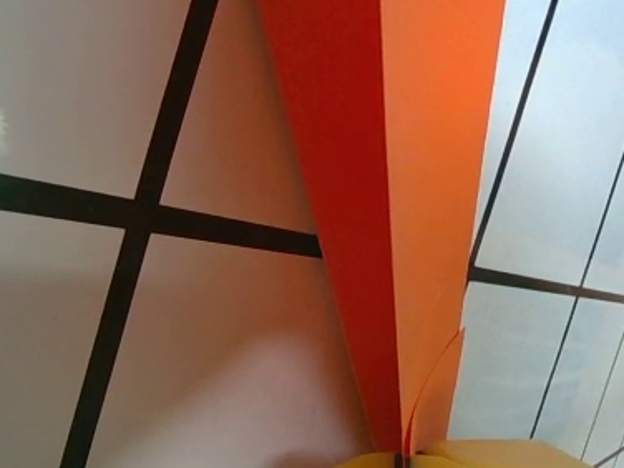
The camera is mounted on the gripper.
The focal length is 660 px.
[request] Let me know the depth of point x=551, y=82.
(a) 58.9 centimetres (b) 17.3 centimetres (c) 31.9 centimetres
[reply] (b) 17.3 centimetres
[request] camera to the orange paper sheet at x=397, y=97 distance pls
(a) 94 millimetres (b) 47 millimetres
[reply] (a) 94 millimetres
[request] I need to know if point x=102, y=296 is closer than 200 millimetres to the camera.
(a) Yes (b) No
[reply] (a) Yes
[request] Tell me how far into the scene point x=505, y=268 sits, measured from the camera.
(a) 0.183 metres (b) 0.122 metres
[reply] (a) 0.183 metres
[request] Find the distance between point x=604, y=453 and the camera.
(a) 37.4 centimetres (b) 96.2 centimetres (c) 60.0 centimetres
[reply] (a) 37.4 centimetres
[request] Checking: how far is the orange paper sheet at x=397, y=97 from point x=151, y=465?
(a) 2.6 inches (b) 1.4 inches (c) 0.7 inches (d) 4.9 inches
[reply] (a) 2.6 inches
